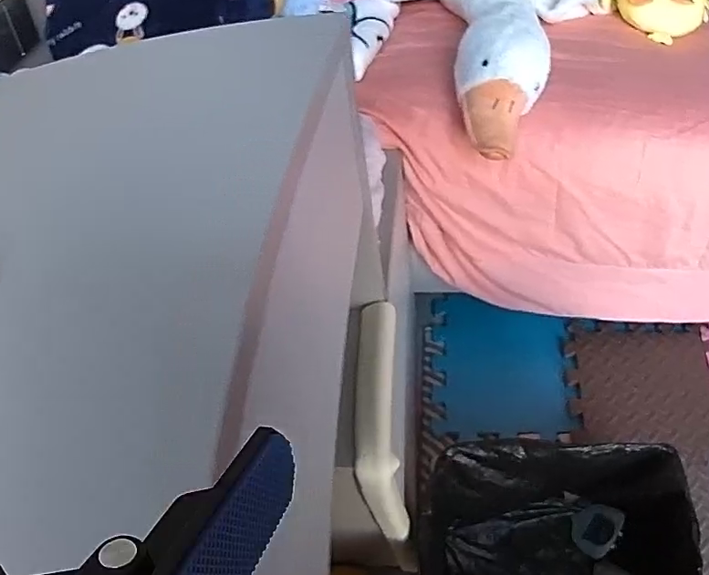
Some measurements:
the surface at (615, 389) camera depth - 92.0 cm.
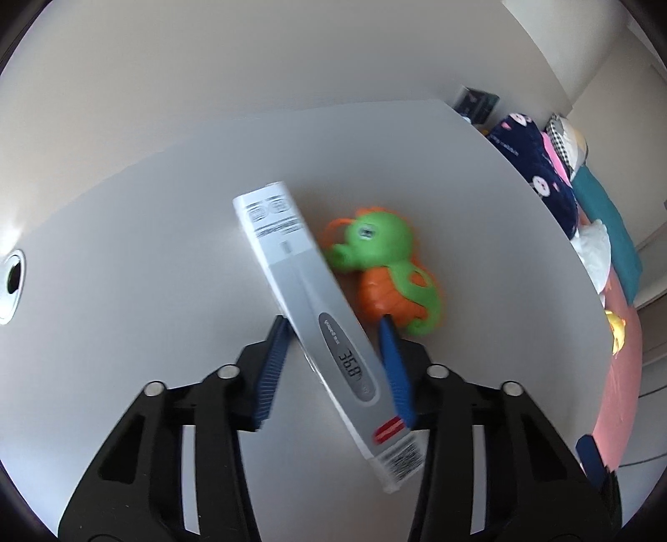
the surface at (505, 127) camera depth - 40.1 cm.
